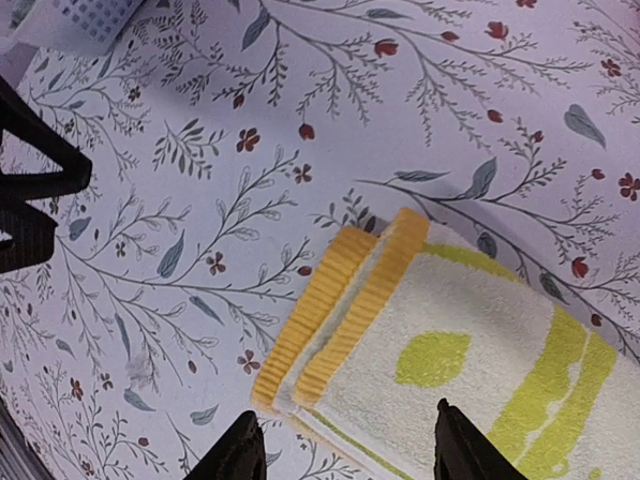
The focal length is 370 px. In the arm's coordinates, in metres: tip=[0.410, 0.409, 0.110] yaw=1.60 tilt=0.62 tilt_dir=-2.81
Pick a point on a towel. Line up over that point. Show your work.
Towel: at (408, 319)
Spot straight below the gripper: (383, 369)
Offset right in the image ≈ 0.013 m
Offset up in the image ≈ 0.025 m
Image right, in the arm's axes = (cos(yaw), sin(yaw)) = (cos(1.60), sin(1.60)) = (-0.029, 1.000)
Image up, in the arm's axes = (-sin(yaw), cos(yaw)) = (-1.000, -0.029)
Move = offset right × image right + offset up × image up = 0.013 × (-0.029, 1.000) + 0.025 × (-1.000, -0.029) = (-0.025, 0.012) m
Goal = tip + move = (0.410, 0.409) + (-0.025, 0.012) = (0.385, 0.421) m
Distance to move = √((-0.025)² + 0.012²) = 0.028 m
Lined up to begin with (within 0.02 m)? 0.028 ≥ 0.02, so no
